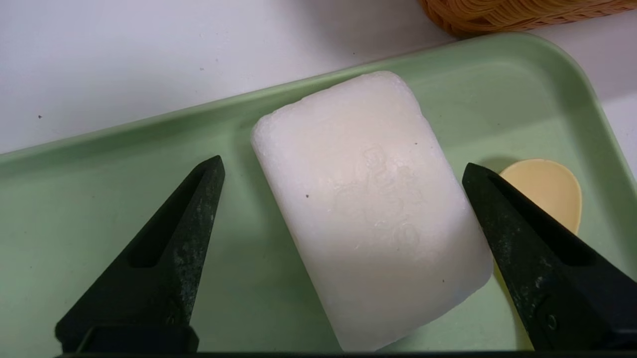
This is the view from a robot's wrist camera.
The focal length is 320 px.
Prompt: Distance of the white block at (x=371, y=208) from the lens? Reply in plain English.
Response: The scene depth at the white block at (x=371, y=208) is 10 cm.

Prompt: Distance of the green tray at (x=89, y=199) from the lens? Reply in plain English.
Response: The scene depth at the green tray at (x=89, y=199) is 12 cm.

Prompt: Distance of pixel (x=55, y=20) from the lens? Reply in plain English.
Response: The scene depth at pixel (x=55, y=20) is 13 cm.

